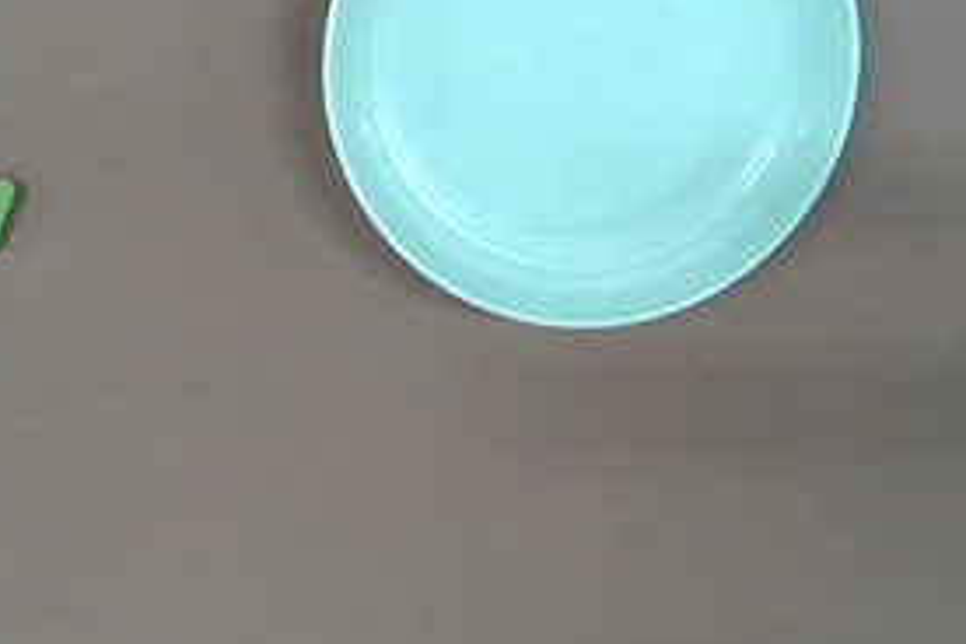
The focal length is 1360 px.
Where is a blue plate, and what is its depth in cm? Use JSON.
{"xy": [589, 64], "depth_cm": 52.0}
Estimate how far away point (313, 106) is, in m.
0.53
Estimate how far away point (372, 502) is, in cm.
57.3
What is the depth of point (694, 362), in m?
0.56
